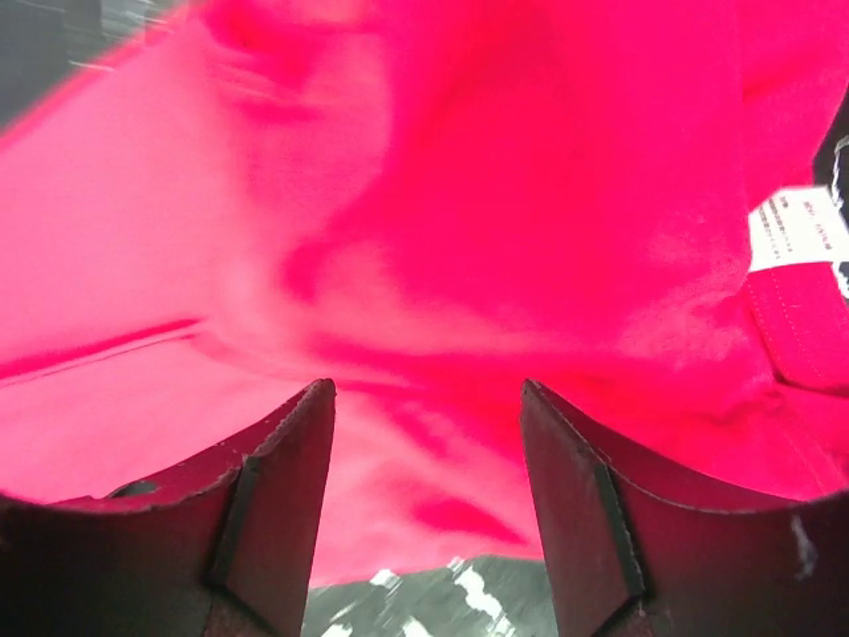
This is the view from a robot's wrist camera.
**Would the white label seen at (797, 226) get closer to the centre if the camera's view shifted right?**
yes

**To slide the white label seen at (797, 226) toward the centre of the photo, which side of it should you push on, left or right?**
right

